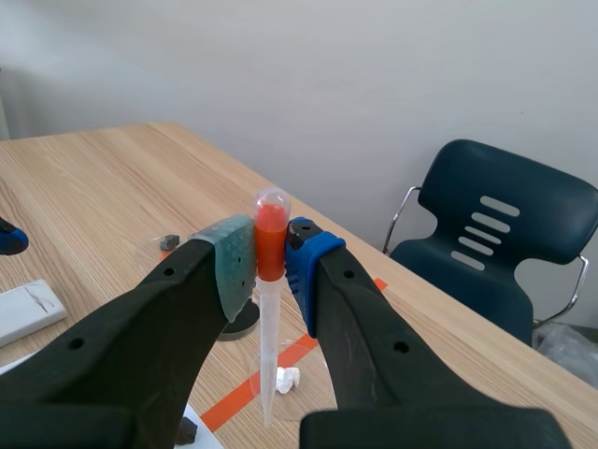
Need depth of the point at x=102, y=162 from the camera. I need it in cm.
Close to 68.1 centimeters.

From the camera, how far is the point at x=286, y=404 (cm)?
36.9 centimeters from the camera.

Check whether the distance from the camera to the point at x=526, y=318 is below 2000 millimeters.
yep

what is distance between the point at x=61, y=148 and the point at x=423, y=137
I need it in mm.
roughly 930 millimeters

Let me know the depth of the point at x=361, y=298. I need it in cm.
Somewhere near 7.8 centimeters.

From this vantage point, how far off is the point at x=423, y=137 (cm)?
110.3 centimeters, roughly.

